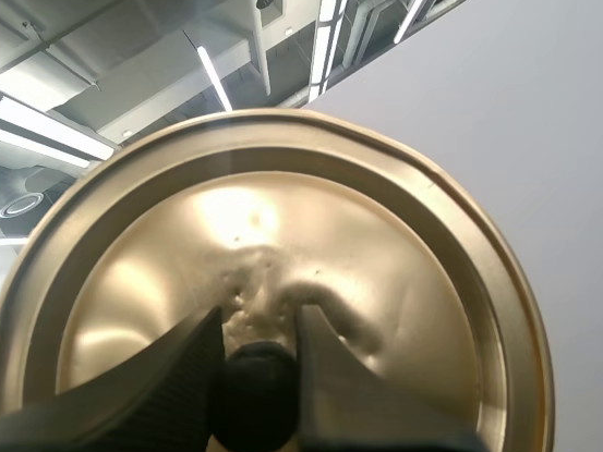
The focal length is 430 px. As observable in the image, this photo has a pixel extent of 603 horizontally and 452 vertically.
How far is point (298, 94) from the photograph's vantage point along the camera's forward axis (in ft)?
11.702

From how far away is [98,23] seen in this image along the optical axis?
2115 millimetres

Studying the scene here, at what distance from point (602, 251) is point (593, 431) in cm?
16.8

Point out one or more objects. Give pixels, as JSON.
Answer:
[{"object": "gold lid", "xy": [385, 289]}]

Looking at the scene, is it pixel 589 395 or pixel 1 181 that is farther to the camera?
pixel 1 181

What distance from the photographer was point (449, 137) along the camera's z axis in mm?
439

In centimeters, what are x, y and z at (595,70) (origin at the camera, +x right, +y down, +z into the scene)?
(30.8, -16.3, 43.3)

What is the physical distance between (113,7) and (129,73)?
56.6 centimetres

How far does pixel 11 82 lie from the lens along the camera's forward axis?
2.176 meters

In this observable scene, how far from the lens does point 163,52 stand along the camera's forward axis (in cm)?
257.3

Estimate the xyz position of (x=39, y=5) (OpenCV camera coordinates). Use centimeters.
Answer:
(-117.4, -99.0, 188.3)

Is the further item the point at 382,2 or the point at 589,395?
the point at 382,2

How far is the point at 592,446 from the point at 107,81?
2840 millimetres

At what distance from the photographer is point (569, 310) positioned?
0.394 metres

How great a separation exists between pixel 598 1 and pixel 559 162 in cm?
18.7

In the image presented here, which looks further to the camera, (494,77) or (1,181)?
(1,181)

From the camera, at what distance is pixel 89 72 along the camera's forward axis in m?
2.403

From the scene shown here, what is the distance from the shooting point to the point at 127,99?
281.8cm
